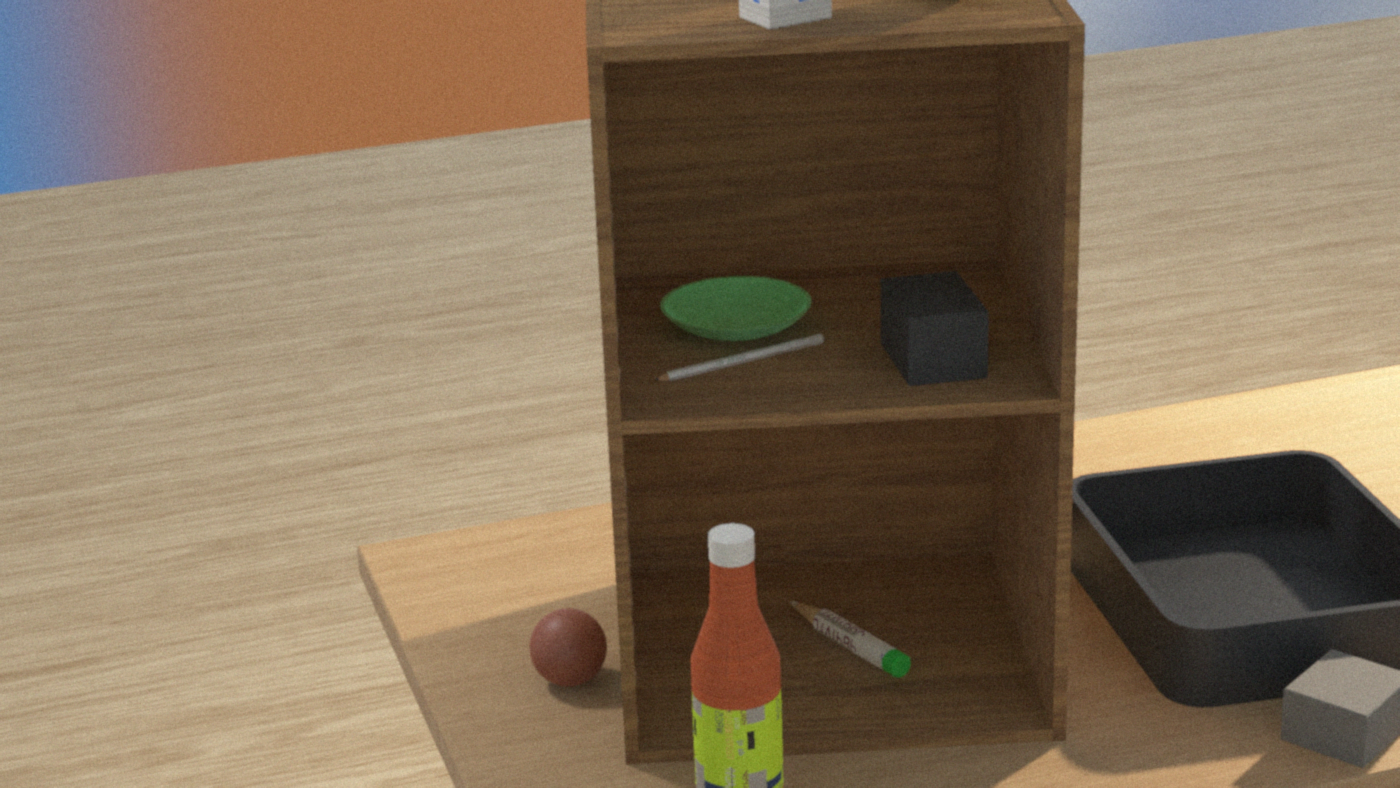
Report the depth value at pixel (920, 522). Tell me briefly.

About 2.03 meters from the camera.

Which of pixel (105, 305) and the pencil @ (741, 358) is the camera farther from? Answer in a sentence.

It's pixel (105, 305).

What's the distance from my viewpoint to the box @ (1343, 708)? Tell me briefly.

1.73 meters.

Depth estimate for the marker @ (856, 640), please. Tell me briefly.

Depth: 1.88 meters.

Estimate the extra distance from the camera to pixel (1345, 283) compared with pixel (730, 520). Answer in a sentence.

Pixel (1345, 283) is 3.09 meters farther back.

How far off is pixel (569, 685) from whoever took this picture? Tell me briefly.

1.87 meters from the camera.

